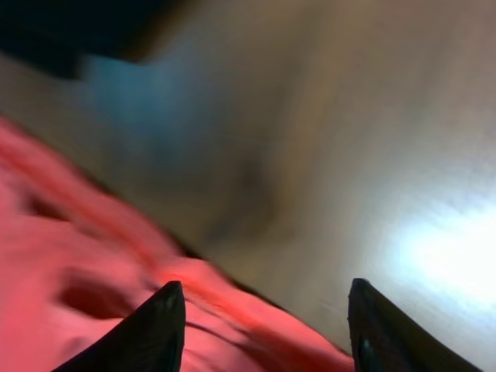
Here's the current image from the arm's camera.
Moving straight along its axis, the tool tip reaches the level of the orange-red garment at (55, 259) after 0.061 m.
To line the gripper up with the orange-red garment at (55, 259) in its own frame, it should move 0.103 m left and 0.031 m down.
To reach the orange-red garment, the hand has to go left.
